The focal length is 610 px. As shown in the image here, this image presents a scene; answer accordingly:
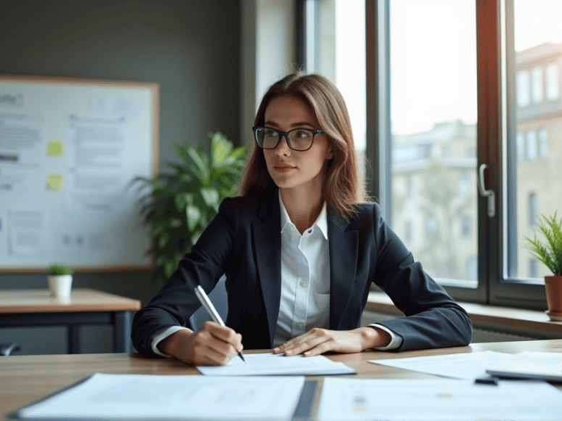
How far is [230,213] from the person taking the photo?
170cm

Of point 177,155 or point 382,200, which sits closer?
point 382,200

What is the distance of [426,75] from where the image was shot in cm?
314

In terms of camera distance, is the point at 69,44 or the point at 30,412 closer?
the point at 30,412

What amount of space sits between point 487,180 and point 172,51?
276cm

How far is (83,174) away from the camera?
421cm

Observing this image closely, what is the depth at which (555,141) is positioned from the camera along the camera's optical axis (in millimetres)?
2303

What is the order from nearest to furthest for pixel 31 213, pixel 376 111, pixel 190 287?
pixel 190 287 → pixel 376 111 → pixel 31 213

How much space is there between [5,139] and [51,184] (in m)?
0.42

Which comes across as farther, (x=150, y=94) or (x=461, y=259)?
(x=150, y=94)

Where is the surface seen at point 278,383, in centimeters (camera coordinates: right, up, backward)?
(0, -25, -90)

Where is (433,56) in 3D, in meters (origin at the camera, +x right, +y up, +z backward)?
(0.77, 0.78, -3.08)

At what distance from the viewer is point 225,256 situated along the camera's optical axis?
65.4 inches

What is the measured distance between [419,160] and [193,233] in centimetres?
152

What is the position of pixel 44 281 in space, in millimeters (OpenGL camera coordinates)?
(-1590, -482, -4118)

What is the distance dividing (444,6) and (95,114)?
96.5 inches

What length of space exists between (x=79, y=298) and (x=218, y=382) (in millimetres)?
2223

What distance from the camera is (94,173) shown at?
166 inches

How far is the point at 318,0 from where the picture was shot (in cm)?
430

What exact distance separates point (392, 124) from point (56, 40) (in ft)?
7.99

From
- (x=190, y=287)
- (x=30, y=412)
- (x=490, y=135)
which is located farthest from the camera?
(x=490, y=135)

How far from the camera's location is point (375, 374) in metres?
1.01

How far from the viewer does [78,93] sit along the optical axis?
166 inches
